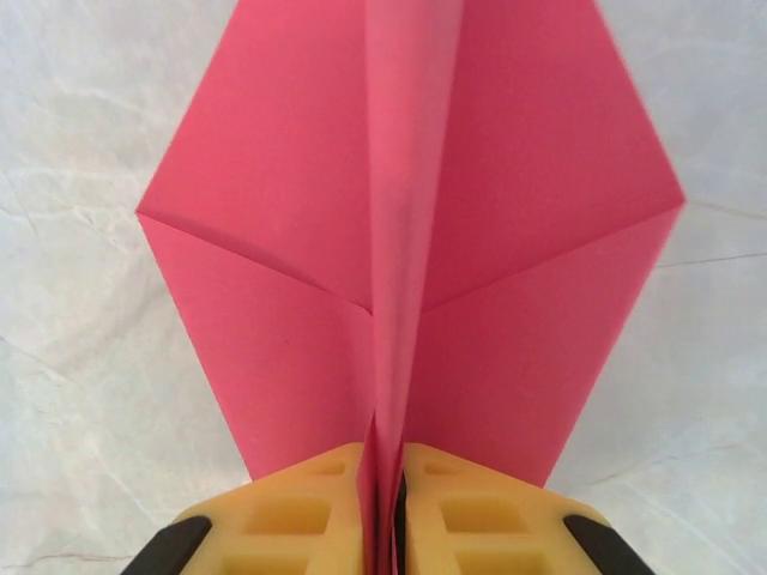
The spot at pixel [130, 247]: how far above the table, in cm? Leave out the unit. 0.0
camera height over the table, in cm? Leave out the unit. 10.2
